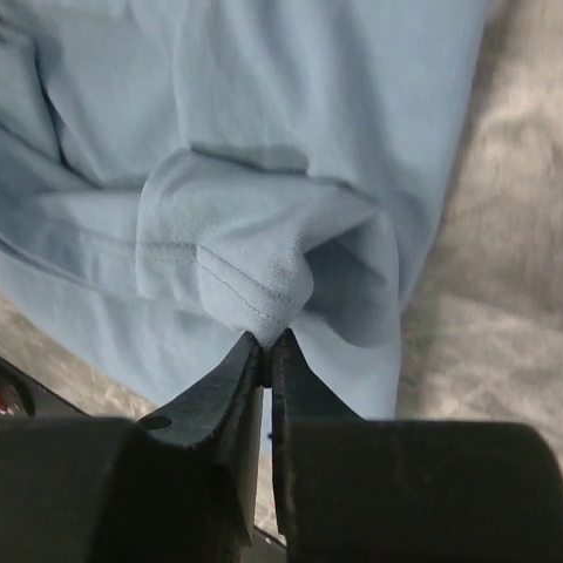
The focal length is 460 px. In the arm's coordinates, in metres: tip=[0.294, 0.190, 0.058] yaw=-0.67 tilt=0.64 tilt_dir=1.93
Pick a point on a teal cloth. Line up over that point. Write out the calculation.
Teal cloth: at (176, 176)
Where the gripper would land: (308, 299)
Offset right in the image ≈ -0.056 m
Offset up in the image ≈ 0.036 m
Image right, in the arm's axes = (cos(yaw), sin(yaw)) = (cos(-0.67), sin(-0.67)) = (0.784, -0.621)
Image up, in the arm's axes = (-sin(yaw), cos(yaw)) = (0.621, 0.784)
Move = offset right × image right + offset up × image up = -0.056 × (0.784, -0.621) + 0.036 × (0.621, 0.784) = (-0.022, 0.063) m
New position = tip + move = (0.294, 0.190) + (-0.022, 0.063) = (0.272, 0.253) m
Distance to move = √((-0.022)² + 0.063²) = 0.067 m
Already lined up (within 0.02 m)? 0.067 ≥ 0.02, so no
